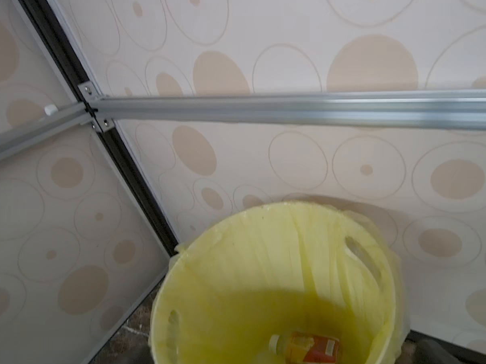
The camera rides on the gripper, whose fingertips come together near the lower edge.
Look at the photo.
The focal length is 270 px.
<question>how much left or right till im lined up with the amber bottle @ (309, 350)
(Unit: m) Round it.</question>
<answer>right: 0.05 m</answer>
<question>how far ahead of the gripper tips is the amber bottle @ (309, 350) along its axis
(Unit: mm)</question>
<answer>247 mm</answer>
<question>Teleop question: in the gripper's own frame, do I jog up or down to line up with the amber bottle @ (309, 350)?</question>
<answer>down</answer>
